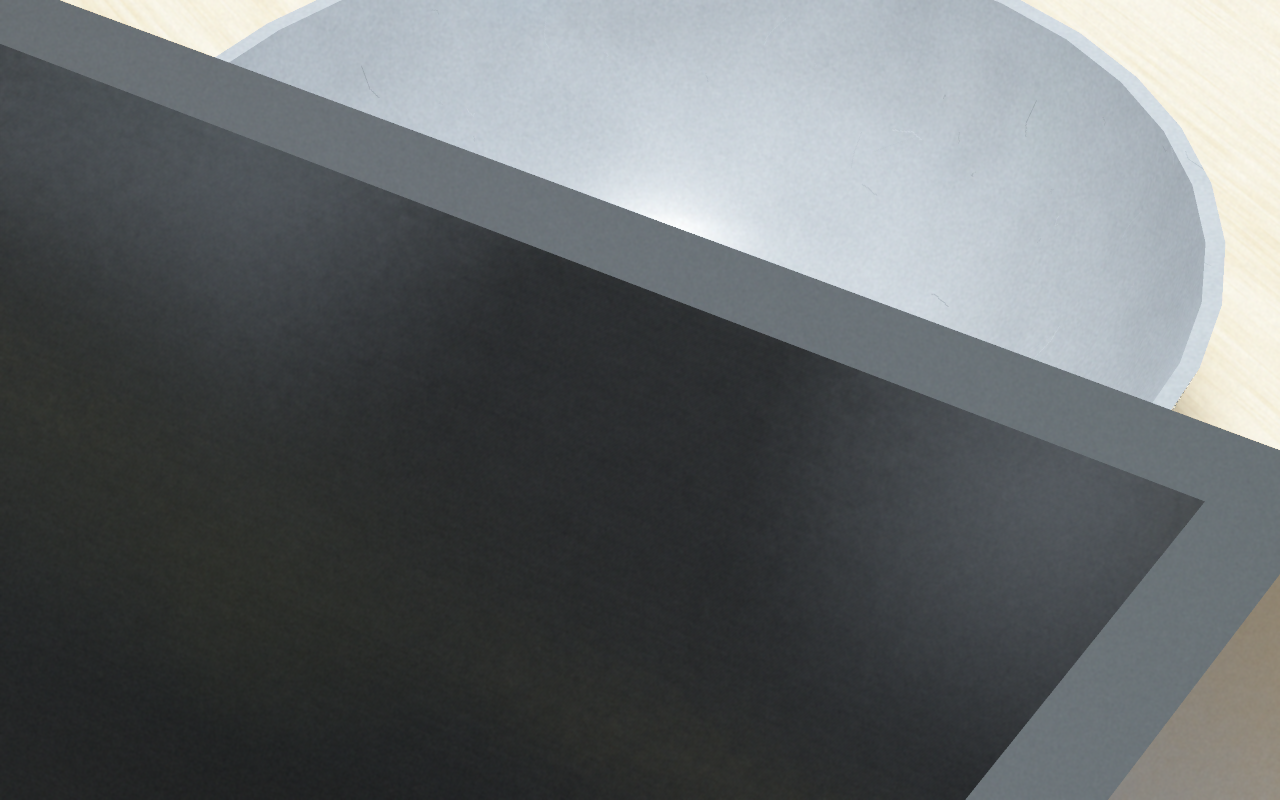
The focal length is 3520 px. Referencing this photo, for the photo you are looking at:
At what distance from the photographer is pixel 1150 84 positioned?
657 millimetres

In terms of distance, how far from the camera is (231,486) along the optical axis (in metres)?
0.39

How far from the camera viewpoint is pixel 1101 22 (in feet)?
2.21

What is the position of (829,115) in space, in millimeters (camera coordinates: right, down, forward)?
(33, -49, 605)

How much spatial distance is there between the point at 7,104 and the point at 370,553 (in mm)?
62

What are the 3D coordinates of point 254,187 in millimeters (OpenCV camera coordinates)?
(-40, -22, 361)

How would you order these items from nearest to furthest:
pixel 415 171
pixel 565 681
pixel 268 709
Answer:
1. pixel 415 171
2. pixel 565 681
3. pixel 268 709

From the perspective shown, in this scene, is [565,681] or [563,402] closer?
[563,402]

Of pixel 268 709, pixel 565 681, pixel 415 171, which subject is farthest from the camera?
pixel 268 709

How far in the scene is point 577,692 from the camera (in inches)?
14.90

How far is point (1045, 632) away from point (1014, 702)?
1.1 centimetres

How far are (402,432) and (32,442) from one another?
0.06m

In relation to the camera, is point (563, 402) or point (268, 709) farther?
point (268, 709)

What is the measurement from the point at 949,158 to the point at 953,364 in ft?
0.89

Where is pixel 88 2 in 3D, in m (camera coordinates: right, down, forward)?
(-0.108, -0.078, 0.691)

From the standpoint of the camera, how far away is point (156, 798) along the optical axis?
442 mm

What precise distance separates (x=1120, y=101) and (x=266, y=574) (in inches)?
8.52

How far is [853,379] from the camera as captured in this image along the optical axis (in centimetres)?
32.6

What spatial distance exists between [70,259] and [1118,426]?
128 millimetres

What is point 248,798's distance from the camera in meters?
0.43

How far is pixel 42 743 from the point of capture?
0.45 m

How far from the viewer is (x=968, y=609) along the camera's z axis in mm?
335

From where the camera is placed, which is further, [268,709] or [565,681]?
[268,709]
